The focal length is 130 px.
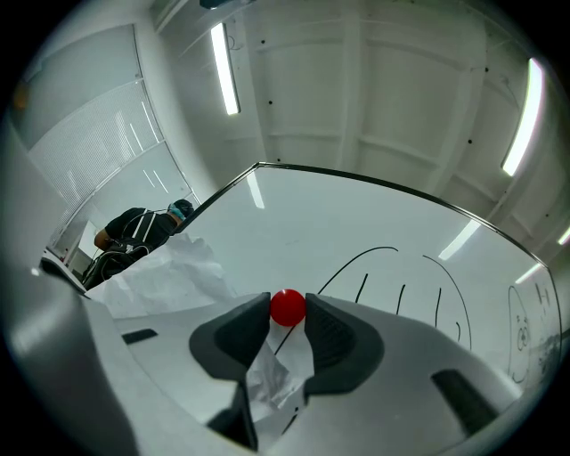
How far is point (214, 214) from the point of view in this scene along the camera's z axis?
0.213 m

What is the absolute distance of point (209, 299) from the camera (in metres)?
0.113

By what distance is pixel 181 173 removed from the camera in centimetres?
212.0

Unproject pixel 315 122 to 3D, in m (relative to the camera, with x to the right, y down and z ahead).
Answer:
(0.480, -1.737, 1.867)

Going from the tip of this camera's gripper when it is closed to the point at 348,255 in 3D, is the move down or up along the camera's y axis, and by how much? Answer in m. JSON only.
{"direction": "up", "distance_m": 0.023}

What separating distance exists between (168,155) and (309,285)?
301.2 centimetres

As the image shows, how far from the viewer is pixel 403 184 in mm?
1839

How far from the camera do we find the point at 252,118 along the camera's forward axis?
2.002 meters

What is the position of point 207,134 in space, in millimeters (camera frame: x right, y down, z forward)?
(-1638, -1948, 2233)

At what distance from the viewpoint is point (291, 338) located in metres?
0.090

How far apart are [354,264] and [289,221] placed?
97 mm

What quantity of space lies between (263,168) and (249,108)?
2.578 m

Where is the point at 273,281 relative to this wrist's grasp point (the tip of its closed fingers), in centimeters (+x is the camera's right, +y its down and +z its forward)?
(-0.6, 0.0, 1.9)

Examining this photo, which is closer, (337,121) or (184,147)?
(337,121)

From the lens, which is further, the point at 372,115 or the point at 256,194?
the point at 372,115

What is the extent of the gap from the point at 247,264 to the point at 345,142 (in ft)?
7.971

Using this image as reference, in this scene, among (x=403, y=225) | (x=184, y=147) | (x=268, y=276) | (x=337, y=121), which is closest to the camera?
(x=268, y=276)

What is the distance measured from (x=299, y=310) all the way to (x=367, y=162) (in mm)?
2587

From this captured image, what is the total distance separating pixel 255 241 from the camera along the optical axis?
0.538 ft

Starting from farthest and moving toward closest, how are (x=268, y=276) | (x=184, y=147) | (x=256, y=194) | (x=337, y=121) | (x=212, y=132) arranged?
(x=212, y=132) → (x=184, y=147) → (x=337, y=121) → (x=256, y=194) → (x=268, y=276)

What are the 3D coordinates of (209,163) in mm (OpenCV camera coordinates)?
(-1730, -1444, 2622)

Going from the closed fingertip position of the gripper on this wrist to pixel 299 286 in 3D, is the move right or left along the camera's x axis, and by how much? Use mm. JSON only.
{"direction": "right", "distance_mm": 19}

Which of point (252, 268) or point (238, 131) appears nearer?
point (252, 268)

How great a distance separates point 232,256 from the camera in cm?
15.3

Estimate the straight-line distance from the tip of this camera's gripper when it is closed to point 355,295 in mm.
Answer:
71

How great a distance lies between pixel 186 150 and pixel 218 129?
83.5 centimetres

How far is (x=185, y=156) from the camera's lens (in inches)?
81.72
